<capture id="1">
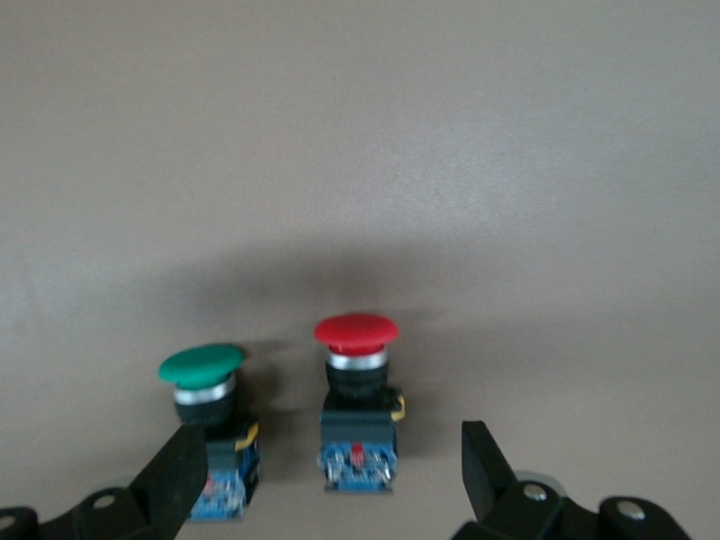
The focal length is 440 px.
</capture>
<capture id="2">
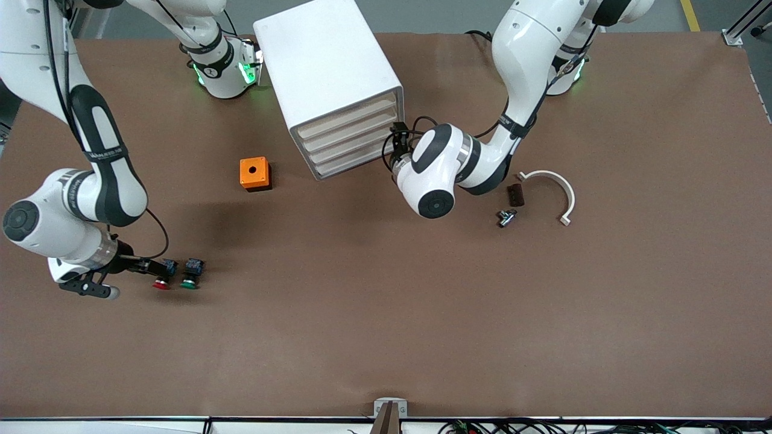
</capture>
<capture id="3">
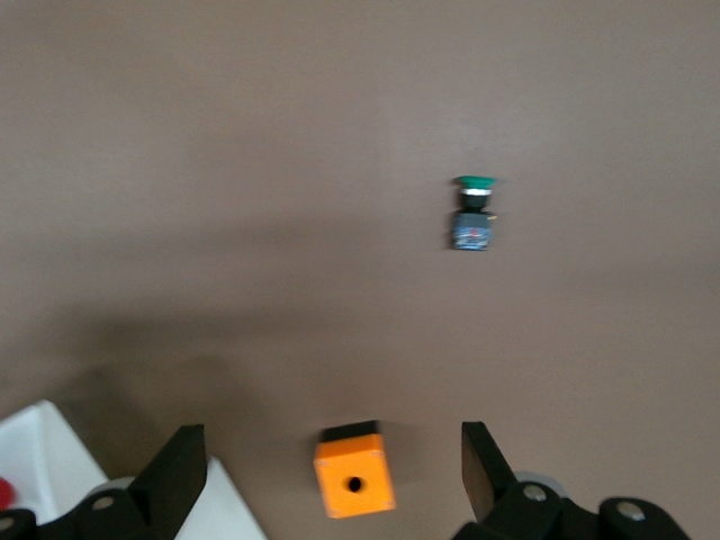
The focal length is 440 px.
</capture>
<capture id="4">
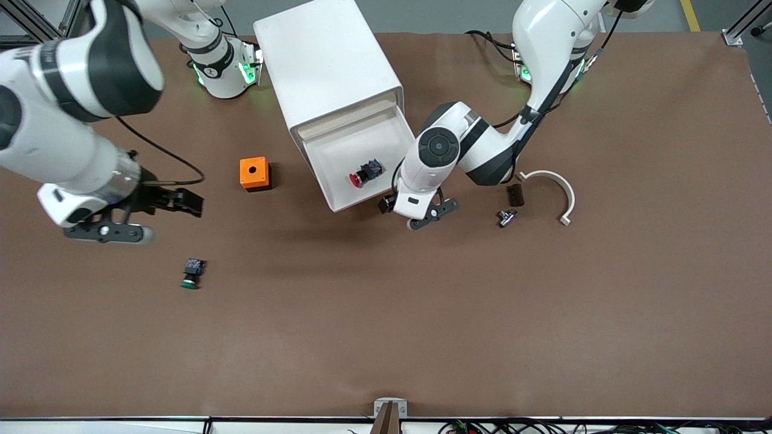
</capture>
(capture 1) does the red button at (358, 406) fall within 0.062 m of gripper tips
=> yes
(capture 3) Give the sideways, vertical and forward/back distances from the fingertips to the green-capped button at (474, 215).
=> 0.13 m to the right, 0.08 m up, 0.31 m forward
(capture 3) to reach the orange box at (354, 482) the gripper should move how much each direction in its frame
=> 0.00 m to the right, 0.22 m down, 0.31 m forward
